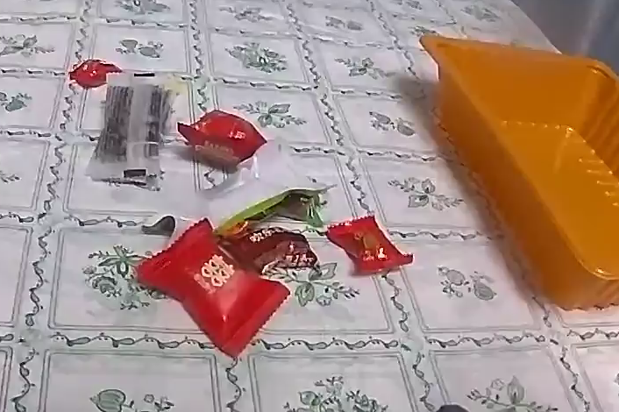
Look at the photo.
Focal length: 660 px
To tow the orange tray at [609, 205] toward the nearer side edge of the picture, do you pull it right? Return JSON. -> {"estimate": "yes"}
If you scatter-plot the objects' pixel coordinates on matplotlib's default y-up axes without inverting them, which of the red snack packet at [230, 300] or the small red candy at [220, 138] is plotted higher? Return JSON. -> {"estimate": "the red snack packet"}
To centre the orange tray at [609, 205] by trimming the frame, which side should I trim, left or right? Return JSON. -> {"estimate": "left"}
